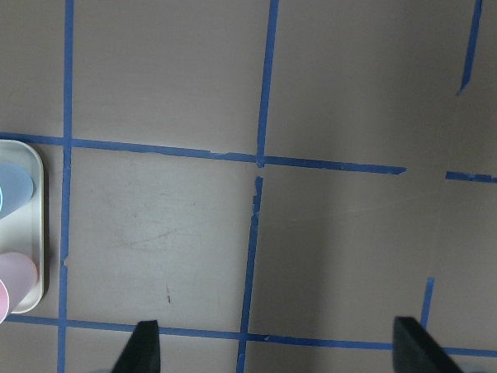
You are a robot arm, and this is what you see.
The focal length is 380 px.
Check the distance from my fingertips to the pink cup. No need to be exact. 39 centimetres
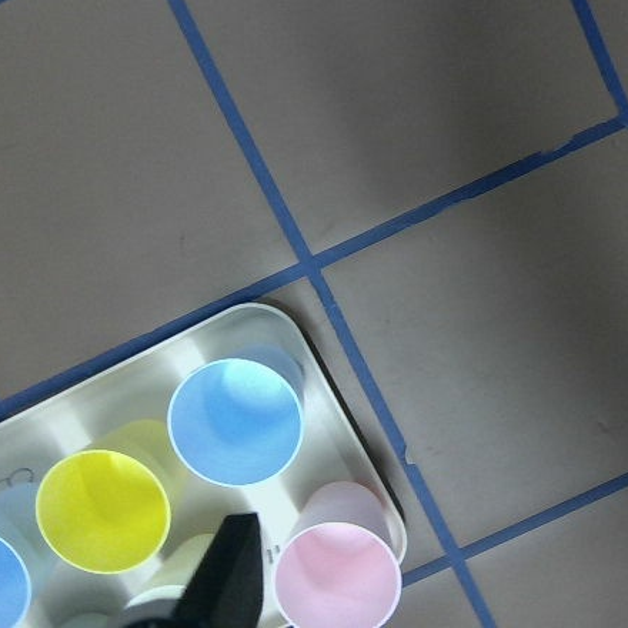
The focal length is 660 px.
Check the distance from my fingertips to the pink cup at (338, 571). No need to be exact. 32 centimetres
